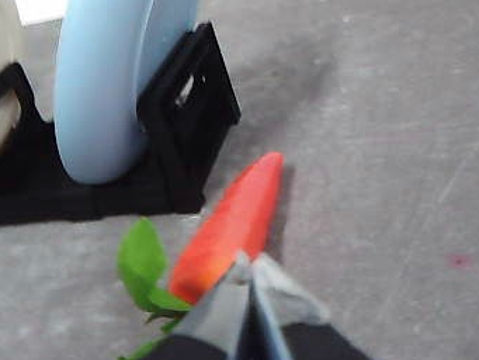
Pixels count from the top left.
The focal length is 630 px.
Identify whether the carrot is left or right of the gripper in the image.
left
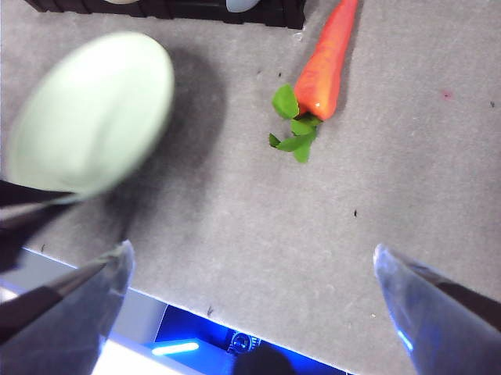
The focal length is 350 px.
Identify whether the blurred plate at (94,112) is left or right of the gripper in the image.
left
